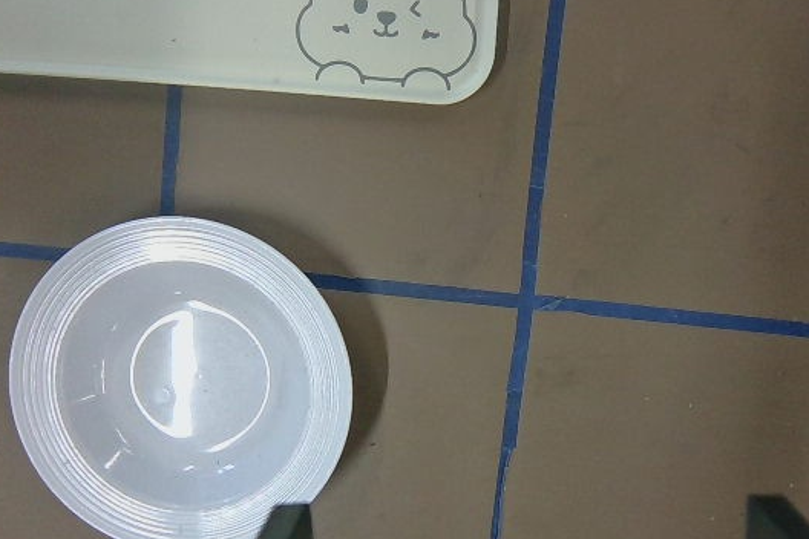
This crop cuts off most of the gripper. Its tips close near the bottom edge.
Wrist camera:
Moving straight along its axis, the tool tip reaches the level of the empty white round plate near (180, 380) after 12.6 inches.
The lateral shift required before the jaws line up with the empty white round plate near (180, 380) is 8.3 inches to the left.
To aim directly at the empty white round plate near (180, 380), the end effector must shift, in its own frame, down.
